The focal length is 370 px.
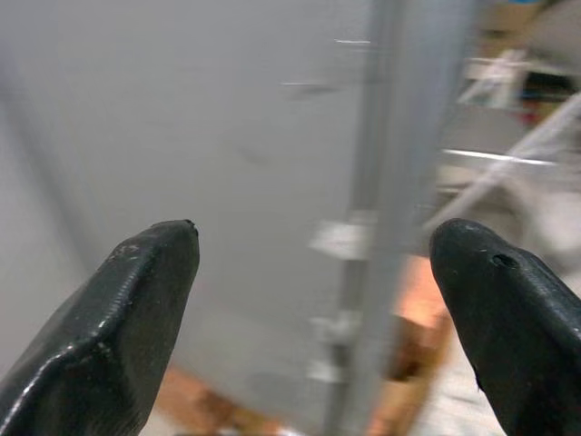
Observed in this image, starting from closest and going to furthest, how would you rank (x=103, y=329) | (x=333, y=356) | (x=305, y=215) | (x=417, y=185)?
1. (x=103, y=329)
2. (x=417, y=185)
3. (x=305, y=215)
4. (x=333, y=356)

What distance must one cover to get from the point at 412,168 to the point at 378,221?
0.054 meters

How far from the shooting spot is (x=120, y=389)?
6.1cm

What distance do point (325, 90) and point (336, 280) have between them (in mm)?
178

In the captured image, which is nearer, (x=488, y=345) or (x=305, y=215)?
(x=488, y=345)

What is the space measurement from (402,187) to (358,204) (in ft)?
0.133

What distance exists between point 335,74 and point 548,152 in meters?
0.919

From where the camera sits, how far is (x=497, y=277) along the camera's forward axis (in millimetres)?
72

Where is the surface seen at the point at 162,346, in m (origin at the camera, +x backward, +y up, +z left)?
(-0.077, -0.027, 0.028)

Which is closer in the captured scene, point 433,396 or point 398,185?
point 398,185

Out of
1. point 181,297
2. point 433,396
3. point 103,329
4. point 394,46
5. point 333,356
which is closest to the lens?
point 103,329

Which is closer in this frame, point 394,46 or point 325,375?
point 394,46

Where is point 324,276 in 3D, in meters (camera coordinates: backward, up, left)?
(-0.359, -0.057, -0.027)

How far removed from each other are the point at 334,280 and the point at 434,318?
563 mm

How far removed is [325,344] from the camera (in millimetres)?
421

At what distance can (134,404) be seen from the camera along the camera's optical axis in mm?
66

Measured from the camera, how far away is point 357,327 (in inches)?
14.79

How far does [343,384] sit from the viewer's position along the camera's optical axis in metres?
0.448

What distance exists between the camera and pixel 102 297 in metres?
0.062

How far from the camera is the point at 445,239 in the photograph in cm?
9.6

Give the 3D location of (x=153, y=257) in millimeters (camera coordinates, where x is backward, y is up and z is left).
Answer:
(-73, -8, 28)

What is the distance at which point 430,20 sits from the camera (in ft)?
0.664

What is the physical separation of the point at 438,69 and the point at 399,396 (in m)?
0.825
